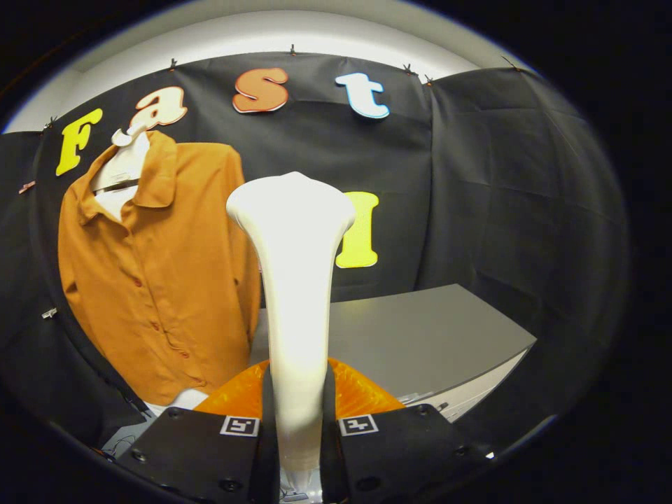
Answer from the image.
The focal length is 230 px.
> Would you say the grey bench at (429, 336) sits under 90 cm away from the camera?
yes
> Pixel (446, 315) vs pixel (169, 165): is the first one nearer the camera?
no
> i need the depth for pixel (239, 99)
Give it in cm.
Around 56.3 cm.
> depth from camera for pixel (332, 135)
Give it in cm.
Roughly 70.0 cm from the viewpoint.
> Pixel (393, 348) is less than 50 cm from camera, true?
yes
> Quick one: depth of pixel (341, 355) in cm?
It's roughly 31.2 cm from the lens.
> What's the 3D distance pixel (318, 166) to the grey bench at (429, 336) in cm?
Roughly 65.7 cm.
